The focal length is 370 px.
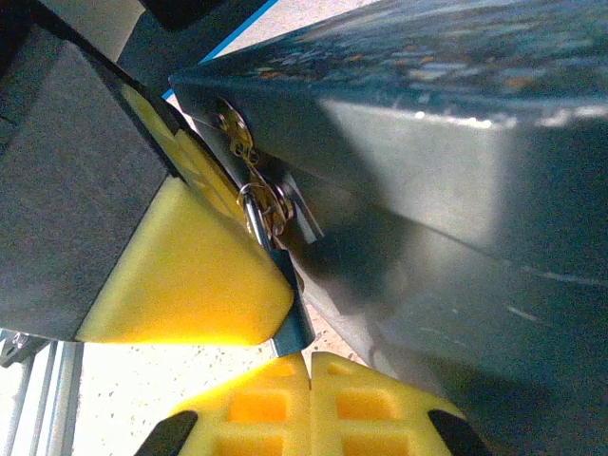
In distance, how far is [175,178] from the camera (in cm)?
6.7

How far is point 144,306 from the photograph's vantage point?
0.069 m

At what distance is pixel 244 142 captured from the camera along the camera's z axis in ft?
0.320

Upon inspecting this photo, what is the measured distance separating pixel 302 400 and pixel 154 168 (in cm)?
5.0

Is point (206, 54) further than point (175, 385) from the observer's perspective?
Yes

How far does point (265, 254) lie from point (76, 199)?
40mm

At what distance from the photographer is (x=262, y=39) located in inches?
19.13

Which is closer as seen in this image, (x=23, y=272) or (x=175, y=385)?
(x=23, y=272)

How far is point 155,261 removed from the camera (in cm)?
6.7

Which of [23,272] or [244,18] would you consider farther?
[244,18]

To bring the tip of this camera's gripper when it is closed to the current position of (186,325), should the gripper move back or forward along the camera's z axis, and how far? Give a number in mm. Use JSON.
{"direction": "back", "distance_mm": 18}

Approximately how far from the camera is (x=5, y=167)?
68mm

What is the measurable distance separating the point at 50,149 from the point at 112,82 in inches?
0.80

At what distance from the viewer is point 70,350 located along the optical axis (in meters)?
0.303

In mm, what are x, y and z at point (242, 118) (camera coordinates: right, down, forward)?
(-15, -28, 91)

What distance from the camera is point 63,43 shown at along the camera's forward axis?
71 millimetres

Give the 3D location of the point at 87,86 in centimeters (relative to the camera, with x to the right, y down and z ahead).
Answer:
(-4.1, -2.7, 6.9)

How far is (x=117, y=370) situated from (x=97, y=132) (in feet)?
0.776

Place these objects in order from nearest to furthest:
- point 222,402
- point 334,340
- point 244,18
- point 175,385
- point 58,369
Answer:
point 222,402, point 334,340, point 175,385, point 58,369, point 244,18

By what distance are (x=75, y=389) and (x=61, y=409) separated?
1.6cm

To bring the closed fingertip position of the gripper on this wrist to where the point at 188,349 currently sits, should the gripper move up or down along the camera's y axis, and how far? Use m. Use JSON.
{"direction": "down", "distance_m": 0.037}

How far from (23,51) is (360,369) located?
9.6 cm

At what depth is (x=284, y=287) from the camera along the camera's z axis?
8.7cm

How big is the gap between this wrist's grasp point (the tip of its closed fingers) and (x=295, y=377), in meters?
0.018

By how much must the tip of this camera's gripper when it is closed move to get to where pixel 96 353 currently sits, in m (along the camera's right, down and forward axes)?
(-0.160, 0.058, 0.186)

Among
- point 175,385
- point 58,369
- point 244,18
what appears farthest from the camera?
point 244,18

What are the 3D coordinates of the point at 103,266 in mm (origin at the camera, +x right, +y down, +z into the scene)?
(-37, 6, 67)
